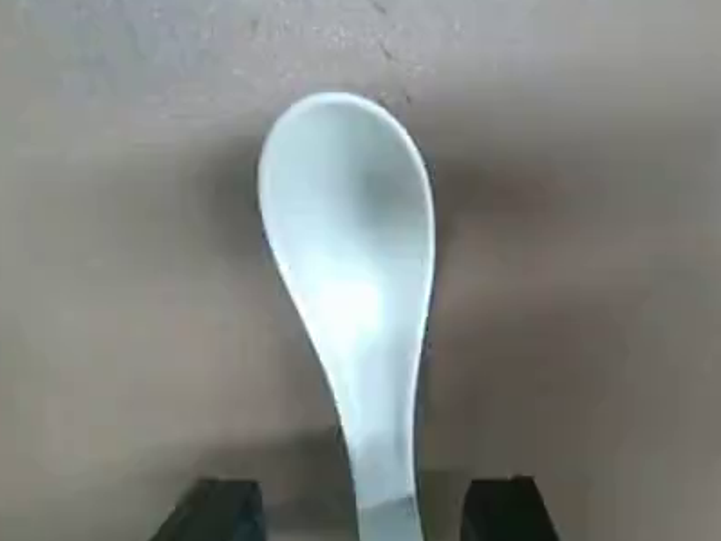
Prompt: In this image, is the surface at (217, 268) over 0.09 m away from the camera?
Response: Yes

